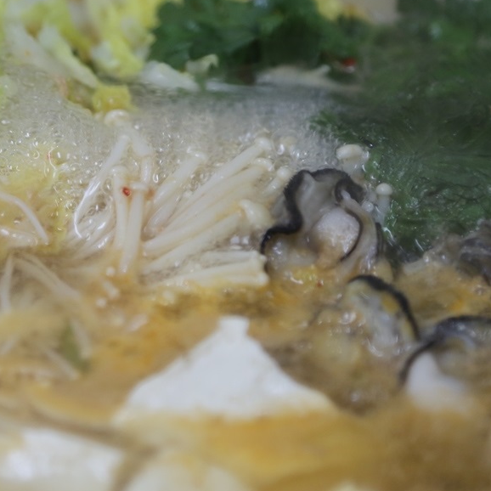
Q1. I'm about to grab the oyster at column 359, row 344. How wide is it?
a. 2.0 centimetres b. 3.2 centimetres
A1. b

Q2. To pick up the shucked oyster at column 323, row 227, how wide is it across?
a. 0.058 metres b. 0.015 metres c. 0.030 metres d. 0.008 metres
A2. c

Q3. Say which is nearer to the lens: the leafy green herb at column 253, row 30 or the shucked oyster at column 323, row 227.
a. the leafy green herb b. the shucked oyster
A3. b

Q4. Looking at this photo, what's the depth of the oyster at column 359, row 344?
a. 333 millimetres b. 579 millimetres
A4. a

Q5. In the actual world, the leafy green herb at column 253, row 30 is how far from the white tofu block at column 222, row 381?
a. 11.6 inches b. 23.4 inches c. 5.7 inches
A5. c

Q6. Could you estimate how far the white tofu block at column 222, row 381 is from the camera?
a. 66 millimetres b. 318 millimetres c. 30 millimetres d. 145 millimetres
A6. b

